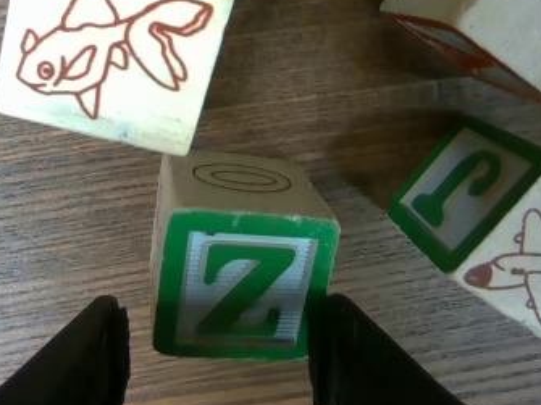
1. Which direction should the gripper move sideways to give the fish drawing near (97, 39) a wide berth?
Right.
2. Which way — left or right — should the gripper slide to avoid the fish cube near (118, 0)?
Right.
